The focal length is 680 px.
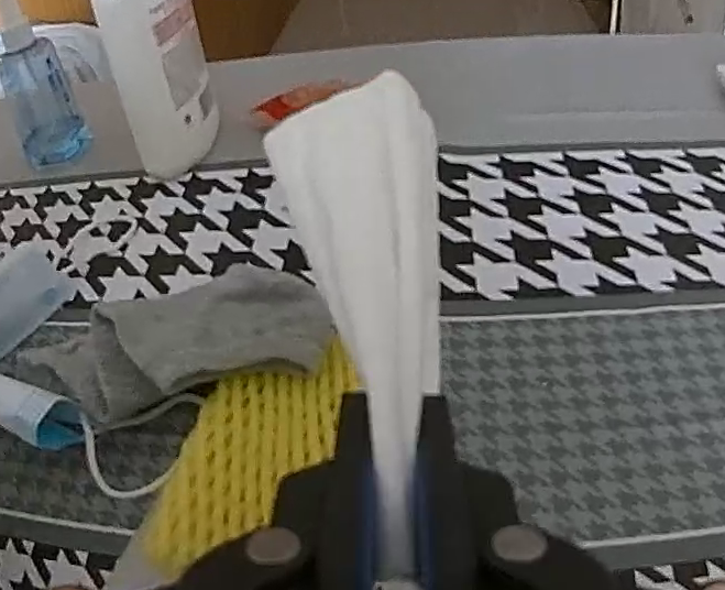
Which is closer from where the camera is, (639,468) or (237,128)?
(639,468)

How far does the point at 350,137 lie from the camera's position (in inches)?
5.91

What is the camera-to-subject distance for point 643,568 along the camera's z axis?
0.613ft

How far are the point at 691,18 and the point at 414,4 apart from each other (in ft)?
5.020

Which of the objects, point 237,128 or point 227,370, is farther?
point 237,128

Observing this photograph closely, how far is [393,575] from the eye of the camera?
109 millimetres

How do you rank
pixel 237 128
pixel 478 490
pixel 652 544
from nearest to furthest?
pixel 478 490 < pixel 652 544 < pixel 237 128

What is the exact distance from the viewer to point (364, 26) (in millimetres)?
2502

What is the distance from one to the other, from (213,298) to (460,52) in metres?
0.304

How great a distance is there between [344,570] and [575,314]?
0.708 ft

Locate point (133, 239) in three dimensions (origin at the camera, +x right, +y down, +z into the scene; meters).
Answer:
(-0.124, -0.029, 0.351)

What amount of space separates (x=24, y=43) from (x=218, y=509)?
1.099 feet

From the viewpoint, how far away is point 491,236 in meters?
0.315

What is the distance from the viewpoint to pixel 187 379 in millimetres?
229

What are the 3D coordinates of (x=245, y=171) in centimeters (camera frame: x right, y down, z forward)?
(-6.9, -7.2, 38.7)

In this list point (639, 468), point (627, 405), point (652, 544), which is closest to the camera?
point (652, 544)

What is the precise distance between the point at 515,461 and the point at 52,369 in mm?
179

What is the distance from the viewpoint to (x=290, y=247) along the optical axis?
0.329 metres

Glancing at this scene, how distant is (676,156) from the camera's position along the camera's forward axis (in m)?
0.343

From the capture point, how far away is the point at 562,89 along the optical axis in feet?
1.357

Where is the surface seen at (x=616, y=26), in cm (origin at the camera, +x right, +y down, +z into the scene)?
(81.0, -84.6, 192.3)

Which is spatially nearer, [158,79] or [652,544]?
[652,544]

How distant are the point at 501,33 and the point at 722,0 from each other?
1279 millimetres
